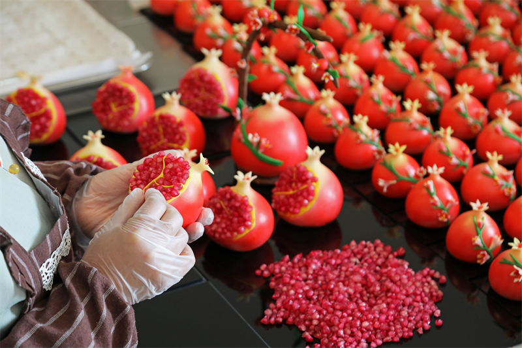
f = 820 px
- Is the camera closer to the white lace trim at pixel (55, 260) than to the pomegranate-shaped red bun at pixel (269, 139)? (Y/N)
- Y
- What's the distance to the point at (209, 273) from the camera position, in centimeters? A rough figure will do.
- 104 centimeters
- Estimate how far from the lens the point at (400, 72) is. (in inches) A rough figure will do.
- 55 inches
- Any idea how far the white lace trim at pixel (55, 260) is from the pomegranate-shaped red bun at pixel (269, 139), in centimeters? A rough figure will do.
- 41 centimeters
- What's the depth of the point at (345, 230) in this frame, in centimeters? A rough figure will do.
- 111 centimeters
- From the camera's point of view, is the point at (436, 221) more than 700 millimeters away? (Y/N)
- Y
